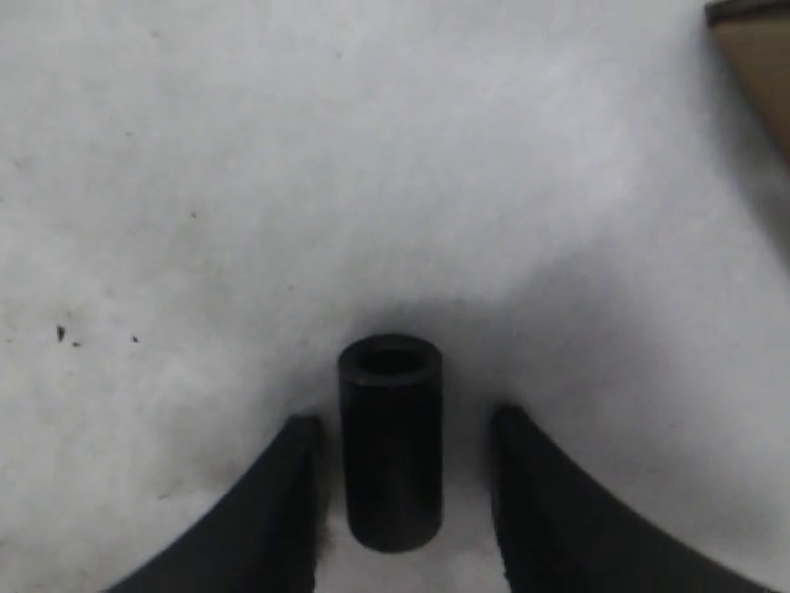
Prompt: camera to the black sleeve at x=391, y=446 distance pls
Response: 0.10 m

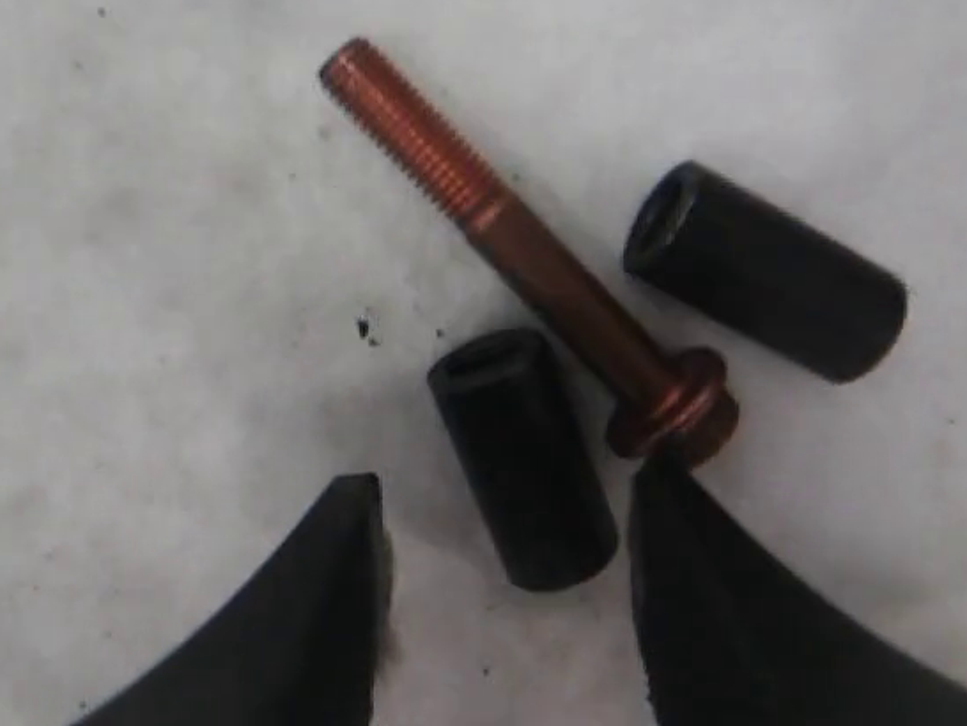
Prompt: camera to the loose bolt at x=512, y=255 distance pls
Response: 0.11 m

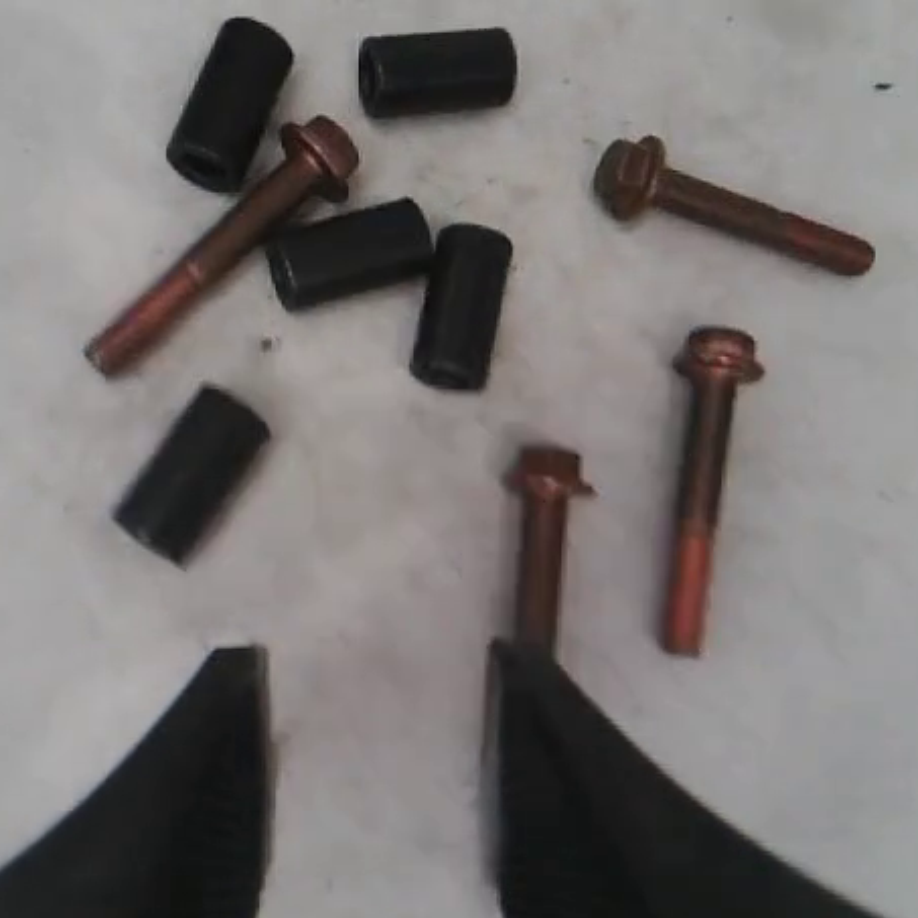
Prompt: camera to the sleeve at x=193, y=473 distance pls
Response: 0.20 m

